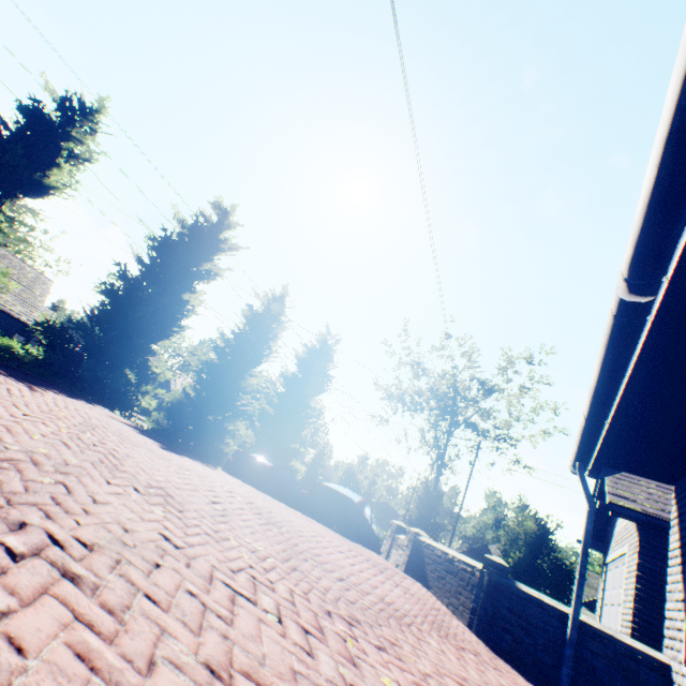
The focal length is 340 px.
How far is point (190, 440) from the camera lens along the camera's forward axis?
54.7 feet

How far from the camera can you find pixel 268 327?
19.1 meters

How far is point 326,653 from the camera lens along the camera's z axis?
2340 mm

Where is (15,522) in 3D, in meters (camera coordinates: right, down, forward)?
(-1.85, 1.02, 1.94)

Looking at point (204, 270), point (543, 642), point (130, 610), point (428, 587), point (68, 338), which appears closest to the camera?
point (130, 610)

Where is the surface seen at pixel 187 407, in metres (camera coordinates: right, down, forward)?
(-7.92, 3.29, 17.42)

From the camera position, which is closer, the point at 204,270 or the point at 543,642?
the point at 543,642

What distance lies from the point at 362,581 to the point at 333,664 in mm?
2853

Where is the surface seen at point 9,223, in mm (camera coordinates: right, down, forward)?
(-9833, -3520, 10102)

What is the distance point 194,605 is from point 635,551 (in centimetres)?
931

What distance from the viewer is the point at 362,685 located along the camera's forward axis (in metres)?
2.18

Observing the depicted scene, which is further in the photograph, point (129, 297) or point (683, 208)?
point (129, 297)

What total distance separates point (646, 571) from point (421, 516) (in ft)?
75.9

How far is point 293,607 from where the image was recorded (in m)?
2.81

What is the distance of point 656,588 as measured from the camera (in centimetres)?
677

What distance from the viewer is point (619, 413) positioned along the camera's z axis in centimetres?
423

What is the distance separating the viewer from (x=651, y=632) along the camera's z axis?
6.49m

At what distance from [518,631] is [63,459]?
6.63 meters

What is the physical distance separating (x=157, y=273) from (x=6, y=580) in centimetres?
1460

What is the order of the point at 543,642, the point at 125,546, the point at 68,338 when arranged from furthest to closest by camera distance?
the point at 68,338, the point at 543,642, the point at 125,546

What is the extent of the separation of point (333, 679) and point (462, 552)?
134ft

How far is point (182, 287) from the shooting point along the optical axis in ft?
48.0

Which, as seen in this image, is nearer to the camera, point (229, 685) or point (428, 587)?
point (229, 685)
